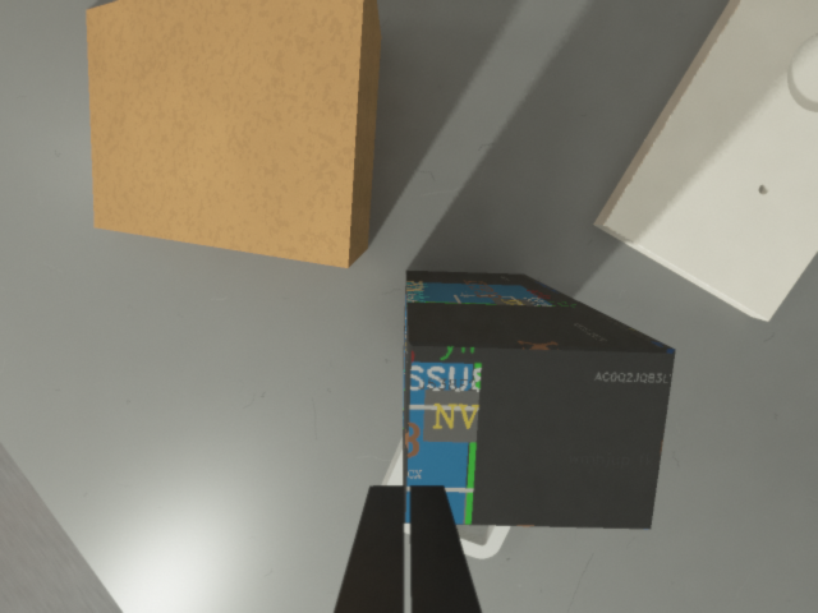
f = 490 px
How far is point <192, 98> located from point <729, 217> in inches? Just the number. 9.8
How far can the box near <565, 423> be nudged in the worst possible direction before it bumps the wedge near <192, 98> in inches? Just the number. 0.9
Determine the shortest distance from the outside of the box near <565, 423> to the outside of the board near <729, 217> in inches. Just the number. 1.7
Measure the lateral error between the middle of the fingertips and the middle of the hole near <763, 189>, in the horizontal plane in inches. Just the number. 7.3
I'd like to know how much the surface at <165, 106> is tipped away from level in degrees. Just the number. 33
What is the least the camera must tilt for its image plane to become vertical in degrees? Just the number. 79
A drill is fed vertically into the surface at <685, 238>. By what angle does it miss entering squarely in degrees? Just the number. 0
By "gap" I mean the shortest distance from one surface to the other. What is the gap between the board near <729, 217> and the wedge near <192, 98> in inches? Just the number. 4.5
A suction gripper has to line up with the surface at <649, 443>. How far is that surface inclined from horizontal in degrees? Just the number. 0
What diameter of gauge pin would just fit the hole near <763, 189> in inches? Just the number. 0.2
